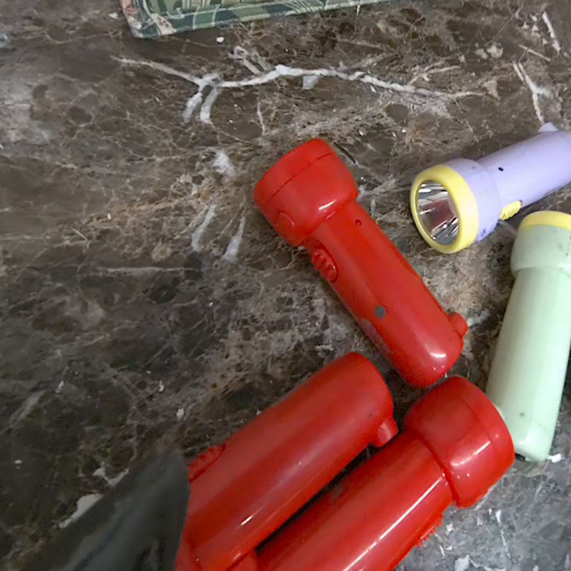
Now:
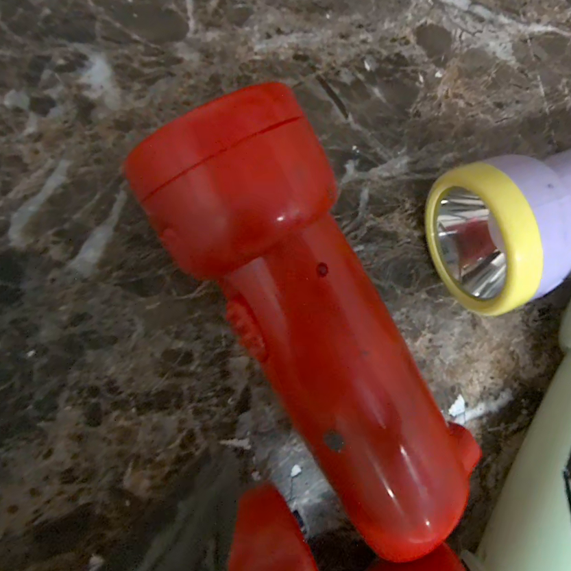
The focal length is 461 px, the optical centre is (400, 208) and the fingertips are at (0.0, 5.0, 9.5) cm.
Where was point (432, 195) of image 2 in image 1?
[412, 191]
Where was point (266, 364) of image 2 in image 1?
[337, 281]
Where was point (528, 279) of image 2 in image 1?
[471, 223]
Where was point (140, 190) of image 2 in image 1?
[263, 199]
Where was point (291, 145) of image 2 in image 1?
[332, 165]
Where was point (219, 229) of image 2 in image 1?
[304, 210]
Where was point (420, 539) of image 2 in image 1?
[440, 368]
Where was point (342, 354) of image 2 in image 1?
[375, 265]
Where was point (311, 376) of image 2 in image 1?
[361, 277]
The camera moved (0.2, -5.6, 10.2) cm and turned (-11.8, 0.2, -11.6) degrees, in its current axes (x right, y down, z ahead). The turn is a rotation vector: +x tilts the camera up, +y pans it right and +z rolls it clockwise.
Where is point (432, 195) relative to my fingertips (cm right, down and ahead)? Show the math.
Match in image 1: (412, 191)
Lens distortion: small
With the camera's turn undone = (412, 191) rotated by (11.8, -0.2, 11.6) degrees = (424, 97)
Parallax in y = 97 - 195 = -98 px
Pixels from centre = 97 - 208 = -111 px
Depth = (focal length × move down - pixels from centre × move ahead) / parallax = (461 × (-5.6) - (-111) × 10.2) / (-98) = (-2581.6 - (-1132.2)) / (-98) = -1449.4 / (-98) = 14.8 cm
Right of the camera = (x - centre x) × depth / focal length = (432 - 400) × 14.8 / 461 = 1.0 cm
Down from the camera = (y - centre y) × depth / focal length = (195 - 208) × 14.8 / 461 = -0.4 cm
From the fingertips = (right, down, depth) - fingertips = (1.0, -0.4, 14.8) - (0.0, 5.0, 9.5) = (1.0, -5.4, 5.3) cm
If I closed now, would that point be between the fingertips? no
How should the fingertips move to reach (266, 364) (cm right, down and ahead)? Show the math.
Match in image 1: (337, 281)
Lens distortion: small
With the camera's turn undone = (337, 281) rotated by (11.8, -0.2, 11.6) degrees = (332, 172)
Parallax in y = 172 - 364 = -192 px
Pixels from centre = 172 - 208 = -36 px
Depth = (focal length × move down - pixels from centre × move ahead) / parallax = (461 × (-5.6) - (-36) × 10.2) / (-192) = (-2581.6 - (-367.2)) / (-192) = -2214.4 / (-192) = 11.5 cm
Right of the camera ≈ -3.3 cm
Down from the camera ≈ 3.6 cm
From the fingertips = (right, down, depth) - fingertips = (-3.3, 3.6, 11.5) - (0.0, 5.0, 9.5) = (-3.3, -1.4, 2.0) cm
If I closed now, would that point be between the fingertips? no
